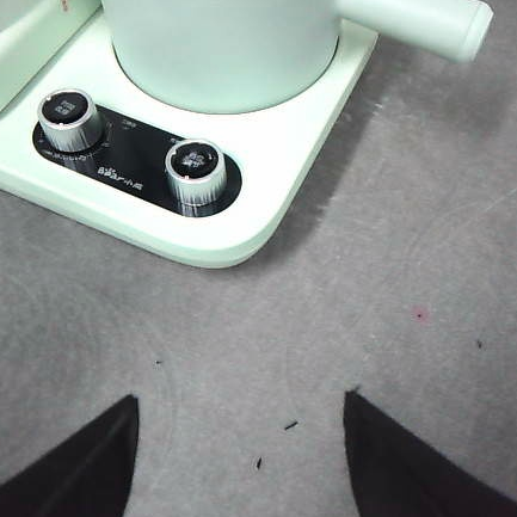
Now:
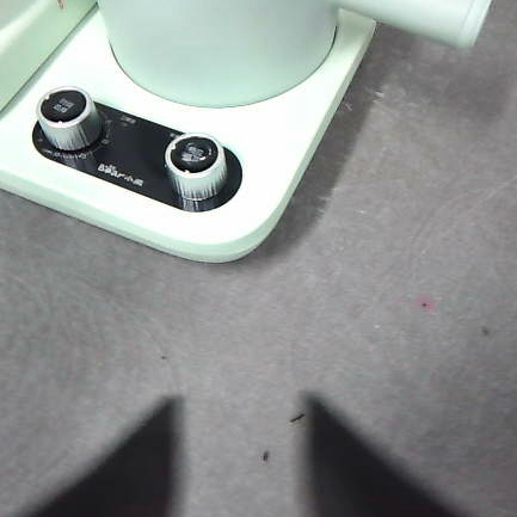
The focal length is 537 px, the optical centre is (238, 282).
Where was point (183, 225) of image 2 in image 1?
[181, 230]
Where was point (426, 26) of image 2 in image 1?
[428, 41]
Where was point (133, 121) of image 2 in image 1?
[134, 125]
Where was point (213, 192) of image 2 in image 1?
[212, 198]
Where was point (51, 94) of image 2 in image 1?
[53, 96]
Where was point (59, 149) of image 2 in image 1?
[59, 151]
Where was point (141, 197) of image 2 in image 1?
[140, 201]
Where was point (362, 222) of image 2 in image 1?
[359, 232]
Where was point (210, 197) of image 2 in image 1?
[209, 203]
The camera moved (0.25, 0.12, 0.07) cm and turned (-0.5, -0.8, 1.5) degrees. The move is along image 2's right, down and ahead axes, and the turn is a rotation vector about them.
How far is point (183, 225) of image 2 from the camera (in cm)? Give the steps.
In image 1: (181, 230)
Lens distortion: small
Corrected for the turn = (181, 230) rotated by (0.5, 0.8, -1.5) degrees = (187, 227)
Shift in x = 187 − 183 = 4 px, too small to triangulate
Depth ≈ 29.8 cm
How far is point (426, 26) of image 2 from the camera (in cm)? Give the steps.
In image 1: (428, 41)
Lens distortion: small
Corrected for the turn = (428, 41) rotated by (0.5, 0.8, -1.5) degrees = (431, 29)
Shift in x = 431 − 426 = 5 px, too small to triangulate
Depth ≈ 28.8 cm
